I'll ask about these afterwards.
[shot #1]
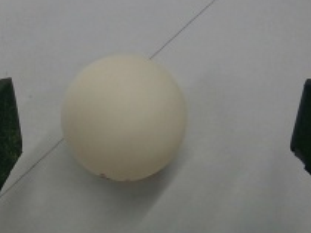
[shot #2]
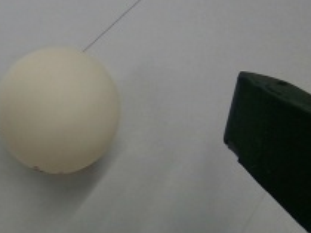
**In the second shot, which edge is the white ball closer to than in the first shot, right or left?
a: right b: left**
b

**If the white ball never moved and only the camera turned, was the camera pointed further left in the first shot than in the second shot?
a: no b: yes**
b

